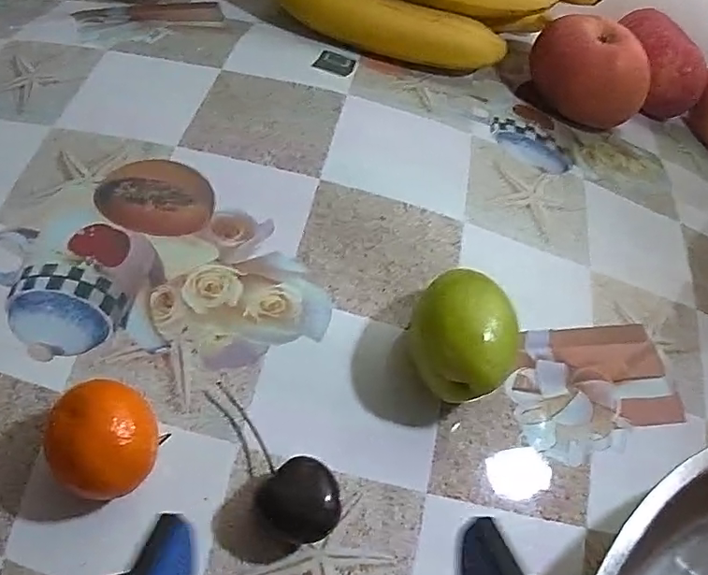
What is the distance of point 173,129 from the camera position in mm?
256

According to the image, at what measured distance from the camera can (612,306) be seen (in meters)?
0.25

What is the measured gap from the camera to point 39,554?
15.0cm

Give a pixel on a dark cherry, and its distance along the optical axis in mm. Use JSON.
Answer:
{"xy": [299, 511], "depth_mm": 160}

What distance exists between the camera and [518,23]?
0.33m

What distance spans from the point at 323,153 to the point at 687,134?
29.2 centimetres

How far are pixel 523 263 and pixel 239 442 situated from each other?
14.8cm

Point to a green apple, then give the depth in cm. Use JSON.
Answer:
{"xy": [462, 335], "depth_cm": 18.7}

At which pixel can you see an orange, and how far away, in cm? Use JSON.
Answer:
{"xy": [101, 437], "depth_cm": 14.8}

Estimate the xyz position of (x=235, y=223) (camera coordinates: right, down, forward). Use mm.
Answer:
(-49, -27, 235)

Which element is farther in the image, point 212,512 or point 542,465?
point 542,465

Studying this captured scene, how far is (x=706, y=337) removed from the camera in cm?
25.7

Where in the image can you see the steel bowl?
[639, 561]

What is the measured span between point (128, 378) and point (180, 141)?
0.12 meters

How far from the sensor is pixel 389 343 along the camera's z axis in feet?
0.72

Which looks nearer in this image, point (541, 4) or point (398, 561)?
point (398, 561)

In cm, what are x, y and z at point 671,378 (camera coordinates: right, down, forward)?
(15.0, 3.7, 23.9)

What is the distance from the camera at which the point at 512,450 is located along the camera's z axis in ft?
0.67

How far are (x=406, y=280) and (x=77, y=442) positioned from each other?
143mm

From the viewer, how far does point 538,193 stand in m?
0.28

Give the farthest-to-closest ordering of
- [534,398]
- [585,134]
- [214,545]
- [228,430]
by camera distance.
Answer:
[585,134] → [534,398] → [228,430] → [214,545]
